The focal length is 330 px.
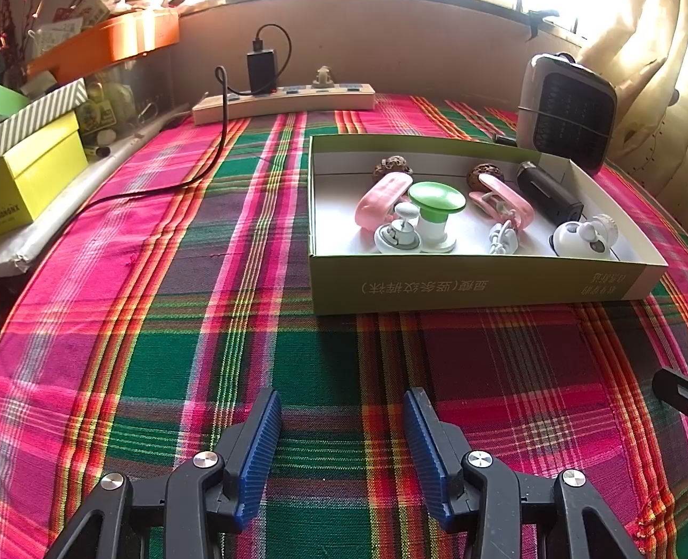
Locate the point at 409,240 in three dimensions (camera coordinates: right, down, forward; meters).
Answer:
(0.034, -0.021, 0.169)

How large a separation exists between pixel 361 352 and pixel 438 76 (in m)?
0.590

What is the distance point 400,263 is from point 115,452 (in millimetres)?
147

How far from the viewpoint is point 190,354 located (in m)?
0.138

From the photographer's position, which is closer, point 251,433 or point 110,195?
point 251,433

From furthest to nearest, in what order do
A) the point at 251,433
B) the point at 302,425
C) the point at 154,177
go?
the point at 154,177
the point at 302,425
the point at 251,433

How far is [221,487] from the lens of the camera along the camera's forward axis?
0.214 feet

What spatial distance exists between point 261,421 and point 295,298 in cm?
7.8

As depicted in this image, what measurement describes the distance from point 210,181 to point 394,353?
214 millimetres

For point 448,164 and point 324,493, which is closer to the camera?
point 324,493

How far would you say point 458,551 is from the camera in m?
0.079

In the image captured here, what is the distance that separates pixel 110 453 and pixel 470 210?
25.8cm

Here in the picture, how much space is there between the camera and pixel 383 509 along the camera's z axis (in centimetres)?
9.3

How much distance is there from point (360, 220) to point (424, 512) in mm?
152

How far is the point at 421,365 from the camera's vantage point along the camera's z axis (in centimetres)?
13.5

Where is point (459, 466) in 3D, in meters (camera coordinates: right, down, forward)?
(0.030, 0.047, 0.070)

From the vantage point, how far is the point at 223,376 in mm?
130

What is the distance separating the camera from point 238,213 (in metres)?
0.218

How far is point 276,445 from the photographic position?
10.7 centimetres

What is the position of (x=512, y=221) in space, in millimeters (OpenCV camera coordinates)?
(112, -41, 195)

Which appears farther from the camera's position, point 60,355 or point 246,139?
point 246,139

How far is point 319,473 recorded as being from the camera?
103 millimetres

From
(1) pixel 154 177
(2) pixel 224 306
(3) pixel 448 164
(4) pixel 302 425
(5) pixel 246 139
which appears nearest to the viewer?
(4) pixel 302 425
